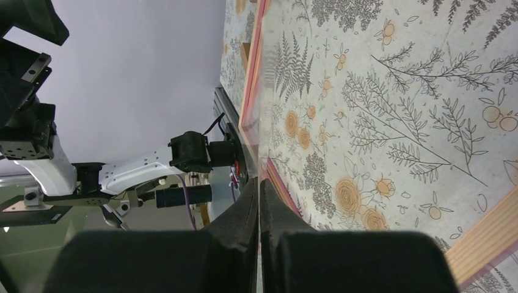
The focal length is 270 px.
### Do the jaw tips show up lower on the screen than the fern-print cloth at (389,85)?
yes

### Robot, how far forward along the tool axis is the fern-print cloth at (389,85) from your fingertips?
10.3 centimetres

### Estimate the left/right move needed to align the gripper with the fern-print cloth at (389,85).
right 10.9 centimetres

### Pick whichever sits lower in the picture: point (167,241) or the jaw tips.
point (167,241)

